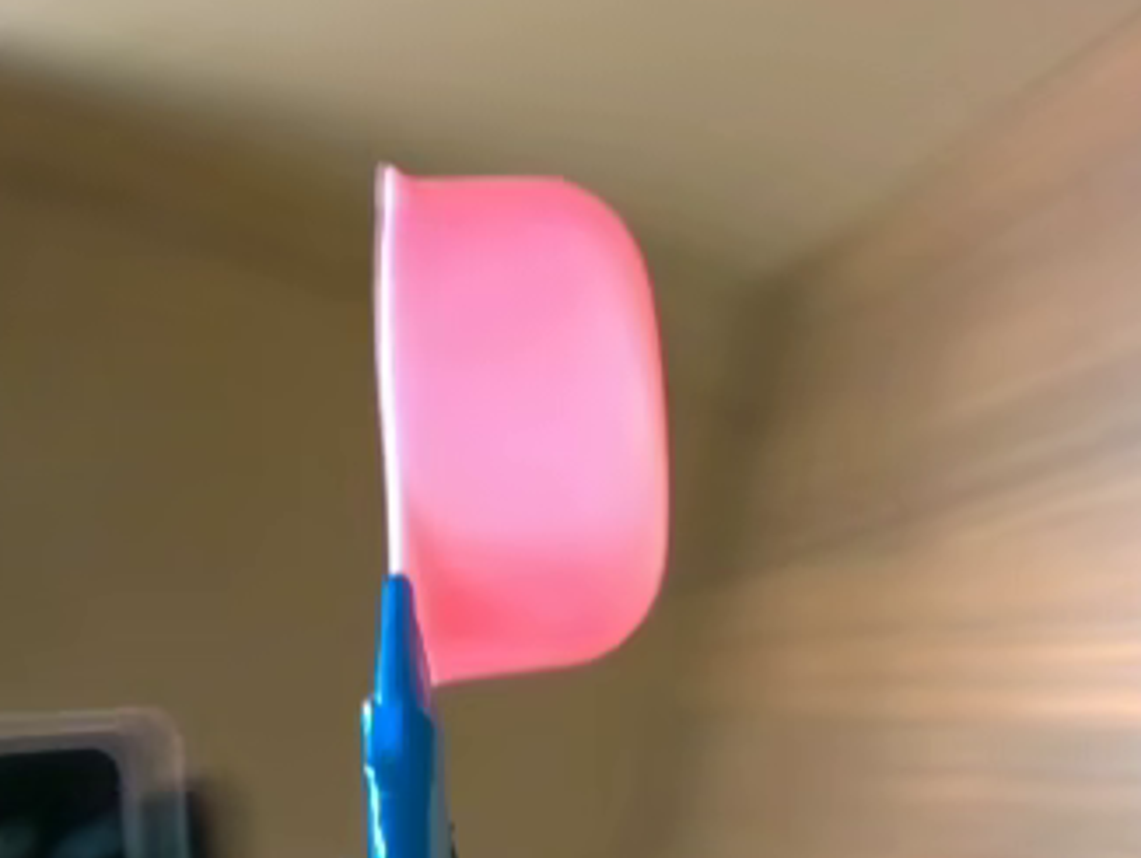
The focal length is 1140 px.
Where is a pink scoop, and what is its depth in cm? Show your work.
Pixel: (526, 450)
Edge pixels: (507, 179), (539, 668)
Apparent size = sqrt((539 - 507)**2 + (668 - 179)**2) = 490 px
Actual size ~ 6.1 cm
Distance = focal length * actual size / apparent size = 1140 * 6.1 / 490 = 14.2 cm
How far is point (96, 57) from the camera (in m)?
0.88
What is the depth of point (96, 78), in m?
0.91
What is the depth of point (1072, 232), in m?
0.62
